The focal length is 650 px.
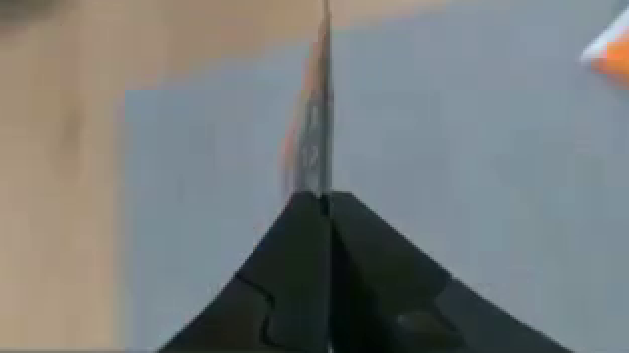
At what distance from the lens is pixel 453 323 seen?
0.068 meters

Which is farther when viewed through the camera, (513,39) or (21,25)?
(21,25)

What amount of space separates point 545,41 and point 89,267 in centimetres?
20.4

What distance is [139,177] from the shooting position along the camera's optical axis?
274 mm

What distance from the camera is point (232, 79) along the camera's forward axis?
11.28 inches

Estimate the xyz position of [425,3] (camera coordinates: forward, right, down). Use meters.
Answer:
(0.284, 0.047, -0.075)

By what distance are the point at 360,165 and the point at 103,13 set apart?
160 mm

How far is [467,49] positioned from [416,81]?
0.025 meters

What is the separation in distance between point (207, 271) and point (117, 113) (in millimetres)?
91

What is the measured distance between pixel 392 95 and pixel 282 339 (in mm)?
213

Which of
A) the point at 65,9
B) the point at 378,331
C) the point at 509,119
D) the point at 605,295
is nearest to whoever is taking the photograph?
the point at 378,331

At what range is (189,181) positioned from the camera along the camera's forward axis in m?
0.269

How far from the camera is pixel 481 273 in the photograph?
0.232m

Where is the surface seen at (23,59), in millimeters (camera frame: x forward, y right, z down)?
(317, -148, -60)

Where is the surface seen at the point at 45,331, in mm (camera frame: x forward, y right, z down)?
(253, -106, 61)

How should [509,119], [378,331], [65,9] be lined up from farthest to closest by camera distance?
[65,9]
[509,119]
[378,331]

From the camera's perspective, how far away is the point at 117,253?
0.858ft

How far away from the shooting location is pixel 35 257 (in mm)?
268

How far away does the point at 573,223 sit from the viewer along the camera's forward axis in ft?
0.768

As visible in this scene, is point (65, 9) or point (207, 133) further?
point (65, 9)

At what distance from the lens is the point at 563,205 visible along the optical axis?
23.7 cm

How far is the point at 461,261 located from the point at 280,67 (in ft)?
0.369
